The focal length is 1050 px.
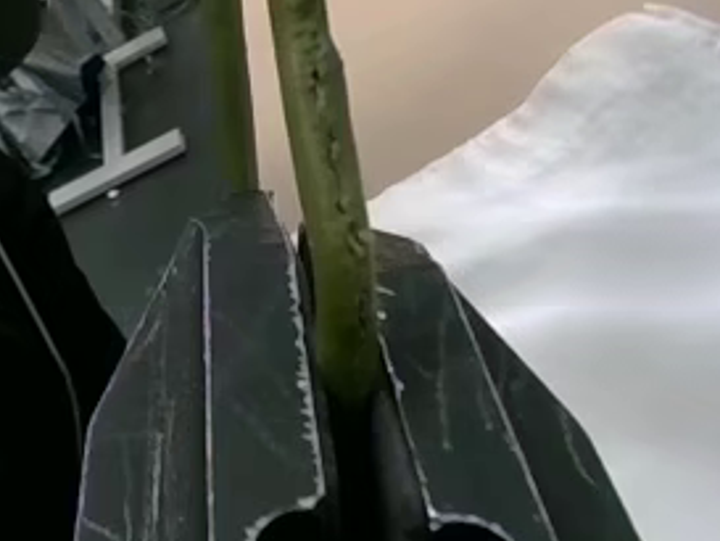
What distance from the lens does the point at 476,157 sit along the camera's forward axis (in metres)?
0.352

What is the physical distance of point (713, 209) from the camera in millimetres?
298

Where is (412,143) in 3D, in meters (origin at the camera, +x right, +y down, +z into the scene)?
(0.019, -0.045, 0.375)

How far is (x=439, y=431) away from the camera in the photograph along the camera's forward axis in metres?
0.066

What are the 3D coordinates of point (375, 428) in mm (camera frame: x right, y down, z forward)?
(1, 10, 68)

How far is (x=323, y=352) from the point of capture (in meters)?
0.070

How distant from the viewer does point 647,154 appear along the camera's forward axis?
32.2cm

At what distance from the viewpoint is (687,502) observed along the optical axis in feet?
0.819

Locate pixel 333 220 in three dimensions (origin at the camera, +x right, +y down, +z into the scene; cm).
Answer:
(-0.2, -0.3, 7.0)

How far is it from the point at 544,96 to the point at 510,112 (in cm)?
1.3

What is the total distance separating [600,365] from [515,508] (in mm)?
226

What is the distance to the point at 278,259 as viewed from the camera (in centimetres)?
7.5

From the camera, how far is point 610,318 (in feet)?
0.952

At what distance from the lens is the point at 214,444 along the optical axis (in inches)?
2.45

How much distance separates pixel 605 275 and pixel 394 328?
0.778 ft

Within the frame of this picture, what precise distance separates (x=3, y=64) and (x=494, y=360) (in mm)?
276

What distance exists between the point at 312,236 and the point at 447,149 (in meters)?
0.299

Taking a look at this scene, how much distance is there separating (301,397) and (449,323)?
0.013 meters
